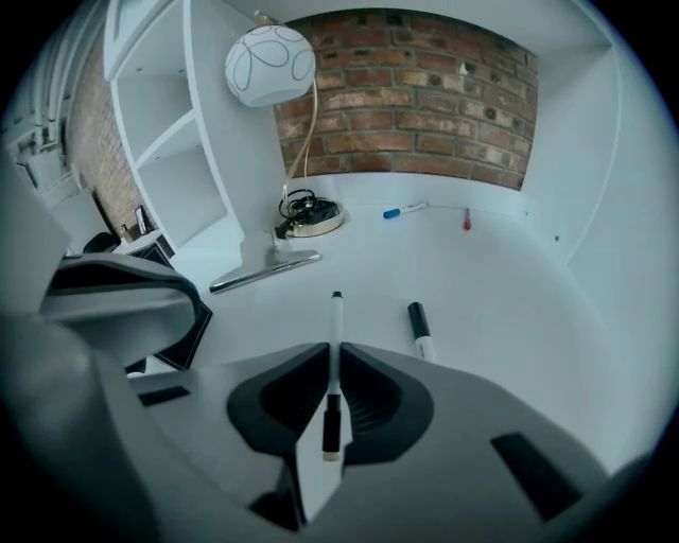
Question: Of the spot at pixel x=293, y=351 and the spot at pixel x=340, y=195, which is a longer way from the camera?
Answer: spot at pixel x=340, y=195

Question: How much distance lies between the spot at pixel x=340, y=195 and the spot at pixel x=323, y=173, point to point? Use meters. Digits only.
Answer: 0.112

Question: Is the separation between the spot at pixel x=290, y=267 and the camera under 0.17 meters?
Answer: no

